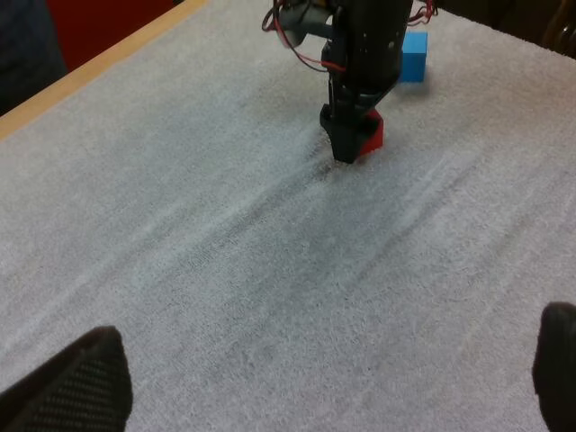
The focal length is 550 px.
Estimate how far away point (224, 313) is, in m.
0.471
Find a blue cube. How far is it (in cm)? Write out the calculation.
Position in the image: (414, 56)
Edge pixels: (411, 83), (416, 31)
Span in pixels = sqrt((416 - 411)^2 + (83 - 31)^2) = 52 px
Actual span: about 5.6 cm
Distance = focal length * actual span / span in pixels = 550 * 5.6 / 52 = 59.2 cm
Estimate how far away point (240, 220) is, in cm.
53.1
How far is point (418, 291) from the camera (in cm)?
46.7
